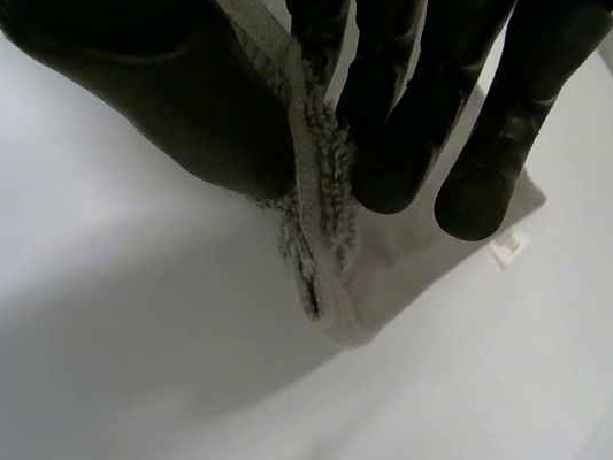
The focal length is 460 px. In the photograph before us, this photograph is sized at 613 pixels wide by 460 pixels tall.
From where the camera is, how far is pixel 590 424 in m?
0.328

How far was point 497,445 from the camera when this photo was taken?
280mm

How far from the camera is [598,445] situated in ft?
1.064

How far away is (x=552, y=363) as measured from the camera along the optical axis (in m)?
0.332

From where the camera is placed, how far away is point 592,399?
340 millimetres

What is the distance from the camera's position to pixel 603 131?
21.94 inches

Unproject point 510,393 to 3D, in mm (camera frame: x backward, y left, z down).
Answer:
(-299, -139, 112)

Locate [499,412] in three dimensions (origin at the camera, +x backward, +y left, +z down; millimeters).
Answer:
(-289, -127, 120)

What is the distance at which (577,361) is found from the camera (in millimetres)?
349

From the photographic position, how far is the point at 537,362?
12.74 inches

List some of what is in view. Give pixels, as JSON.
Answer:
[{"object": "small white label", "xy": [513, 245]}, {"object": "towel", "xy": [324, 235]}]
